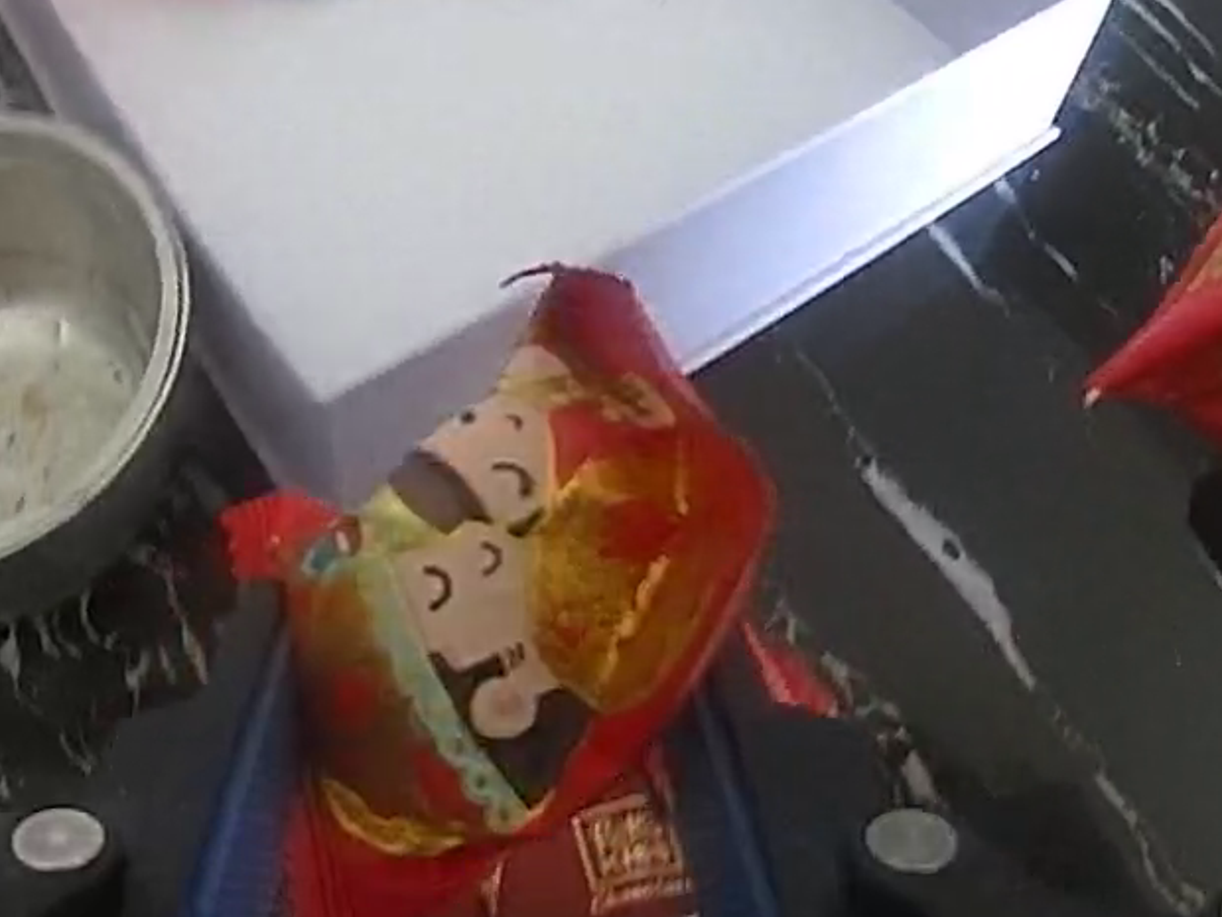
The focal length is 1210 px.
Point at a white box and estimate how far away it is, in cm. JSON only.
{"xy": [730, 121], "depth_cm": 29.8}
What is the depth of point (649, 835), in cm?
18.7
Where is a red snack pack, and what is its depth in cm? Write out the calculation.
Position in the image: (501, 630)
Edges: (372, 496), (595, 800)
Size in pixels = sqrt((595 - 372)^2 + (800 - 496)^2) = 377 px
Physical size ≈ 3.2 cm
Depth = focal length * physical size / size in pixels = 1210 * 3.2 / 377 = 10.3 cm
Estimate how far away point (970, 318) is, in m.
0.267
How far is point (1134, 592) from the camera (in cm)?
22.6
